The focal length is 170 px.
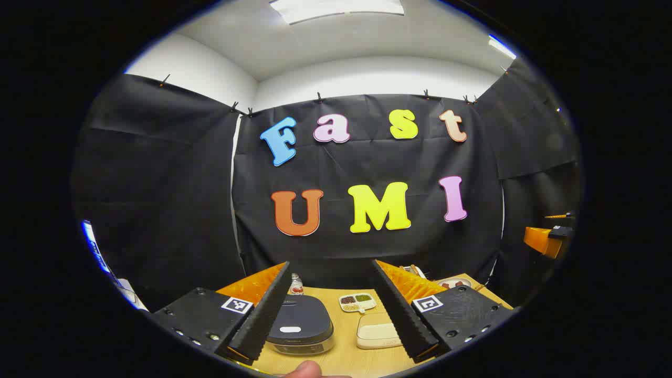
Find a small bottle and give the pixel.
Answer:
[295, 285]

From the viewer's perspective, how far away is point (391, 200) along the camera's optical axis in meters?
0.828

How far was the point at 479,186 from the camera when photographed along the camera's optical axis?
2.489ft

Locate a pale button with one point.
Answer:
(290, 329)

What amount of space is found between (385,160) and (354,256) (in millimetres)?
605

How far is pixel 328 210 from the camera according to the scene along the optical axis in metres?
0.889

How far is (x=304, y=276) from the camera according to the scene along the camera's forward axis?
0.806m

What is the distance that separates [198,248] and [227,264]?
0.255 metres

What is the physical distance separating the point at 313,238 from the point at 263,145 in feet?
2.433

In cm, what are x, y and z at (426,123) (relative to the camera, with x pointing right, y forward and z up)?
(57.6, 87.6, 48.2)

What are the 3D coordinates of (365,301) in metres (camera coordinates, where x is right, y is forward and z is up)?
(0.120, 0.532, -0.512)

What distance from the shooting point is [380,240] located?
80.3 cm

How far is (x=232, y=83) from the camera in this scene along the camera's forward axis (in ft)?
3.994

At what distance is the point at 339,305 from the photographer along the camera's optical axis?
524 mm

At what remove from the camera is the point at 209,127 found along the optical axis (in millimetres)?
756

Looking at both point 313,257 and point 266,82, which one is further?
point 266,82

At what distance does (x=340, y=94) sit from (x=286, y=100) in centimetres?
60.7

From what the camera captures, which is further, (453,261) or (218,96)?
(218,96)

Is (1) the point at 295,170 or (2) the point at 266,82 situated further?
(2) the point at 266,82
